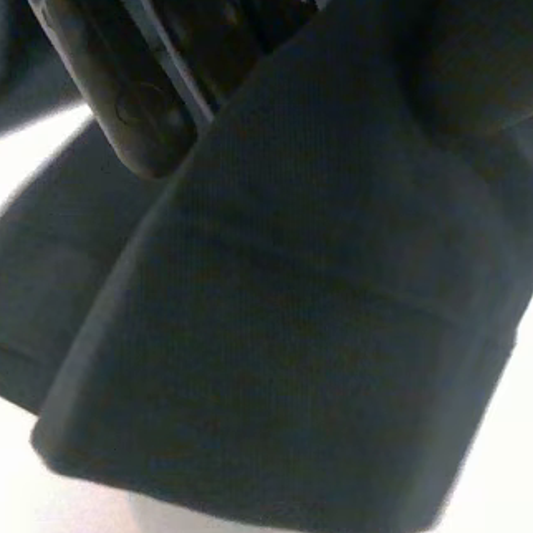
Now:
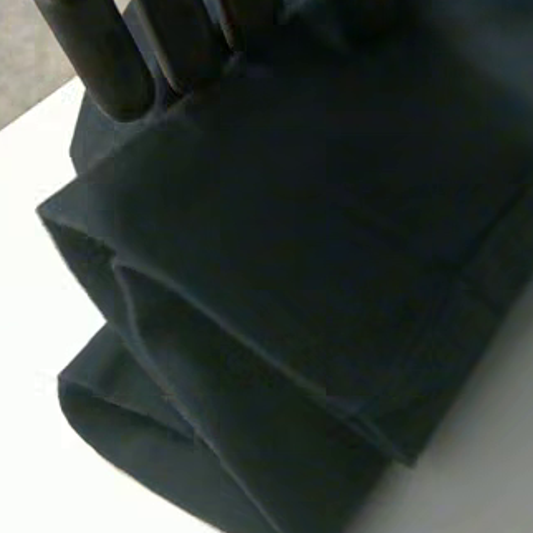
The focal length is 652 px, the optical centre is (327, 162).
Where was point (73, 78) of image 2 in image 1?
out of view
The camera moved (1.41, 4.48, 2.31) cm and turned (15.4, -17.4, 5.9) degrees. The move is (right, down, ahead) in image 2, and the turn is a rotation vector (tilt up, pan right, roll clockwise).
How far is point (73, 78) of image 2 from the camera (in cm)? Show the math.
In image 1: out of view, so can't triangulate
Depth by eye ≈ 65.6 cm
